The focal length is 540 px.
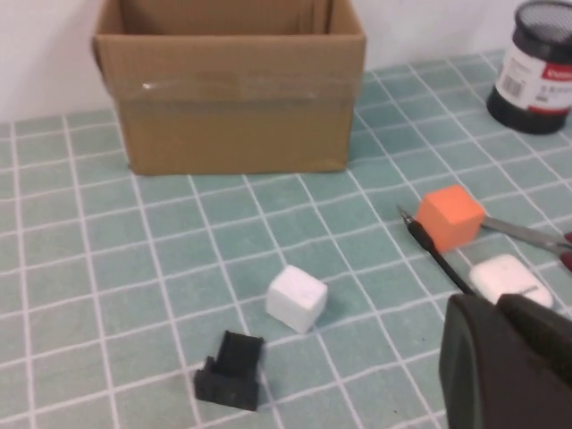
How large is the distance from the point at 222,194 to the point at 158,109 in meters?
0.091

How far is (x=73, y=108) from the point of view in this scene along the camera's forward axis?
21.68 inches

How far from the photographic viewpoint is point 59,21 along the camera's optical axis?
49.1 centimetres

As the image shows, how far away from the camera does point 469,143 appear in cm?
55.1

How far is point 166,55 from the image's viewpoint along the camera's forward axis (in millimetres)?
406

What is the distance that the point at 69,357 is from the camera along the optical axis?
37.0cm

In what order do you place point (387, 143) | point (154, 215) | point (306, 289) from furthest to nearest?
1. point (387, 143)
2. point (154, 215)
3. point (306, 289)

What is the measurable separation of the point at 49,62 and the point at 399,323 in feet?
1.298

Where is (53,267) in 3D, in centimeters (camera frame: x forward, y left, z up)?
(42.1, 17.7, -3.2)

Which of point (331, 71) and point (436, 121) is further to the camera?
point (436, 121)

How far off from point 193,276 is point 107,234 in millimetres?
85

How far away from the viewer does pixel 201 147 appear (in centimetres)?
47.0

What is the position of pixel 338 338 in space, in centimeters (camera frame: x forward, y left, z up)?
(38.8, -4.0, -8.0)

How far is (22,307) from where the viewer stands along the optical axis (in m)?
0.395

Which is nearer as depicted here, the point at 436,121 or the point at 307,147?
the point at 307,147

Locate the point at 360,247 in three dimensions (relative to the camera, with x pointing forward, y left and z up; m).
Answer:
(0.448, -0.064, -0.017)

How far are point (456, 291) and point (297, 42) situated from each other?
0.739 feet

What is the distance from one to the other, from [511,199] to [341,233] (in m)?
0.166

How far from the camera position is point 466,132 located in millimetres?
562

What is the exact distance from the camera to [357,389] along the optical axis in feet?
1.191

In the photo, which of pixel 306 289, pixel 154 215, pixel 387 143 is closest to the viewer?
pixel 306 289

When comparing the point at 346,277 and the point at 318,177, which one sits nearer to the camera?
the point at 346,277

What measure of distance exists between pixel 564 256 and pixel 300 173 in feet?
0.766
